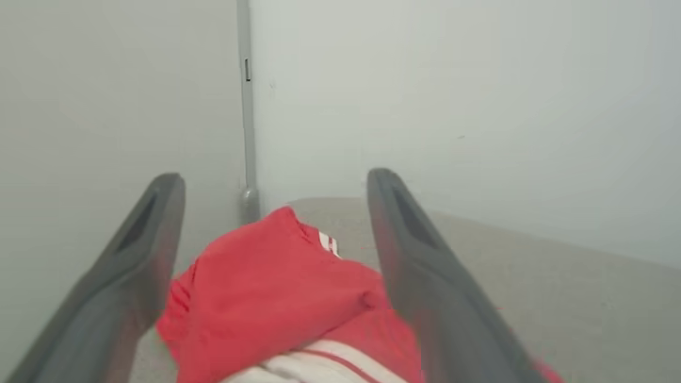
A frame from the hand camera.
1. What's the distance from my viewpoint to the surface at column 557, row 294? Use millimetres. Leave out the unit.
405
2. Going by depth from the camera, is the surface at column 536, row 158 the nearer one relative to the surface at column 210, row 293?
No
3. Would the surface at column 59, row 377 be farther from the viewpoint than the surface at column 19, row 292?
No
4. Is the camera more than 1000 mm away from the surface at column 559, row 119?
No
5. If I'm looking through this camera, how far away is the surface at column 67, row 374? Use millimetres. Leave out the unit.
61
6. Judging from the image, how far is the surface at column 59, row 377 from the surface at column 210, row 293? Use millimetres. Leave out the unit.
276
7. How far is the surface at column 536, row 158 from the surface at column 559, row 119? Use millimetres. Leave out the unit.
58
